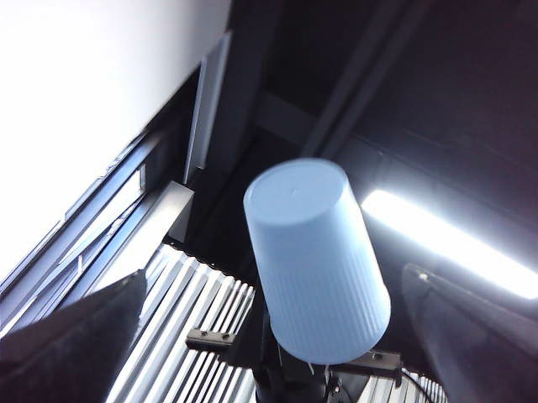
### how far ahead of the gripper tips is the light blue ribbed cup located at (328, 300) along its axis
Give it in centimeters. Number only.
1.4

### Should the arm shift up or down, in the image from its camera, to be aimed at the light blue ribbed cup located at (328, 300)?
down

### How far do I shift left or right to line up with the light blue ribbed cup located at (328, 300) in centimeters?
right: 2.1

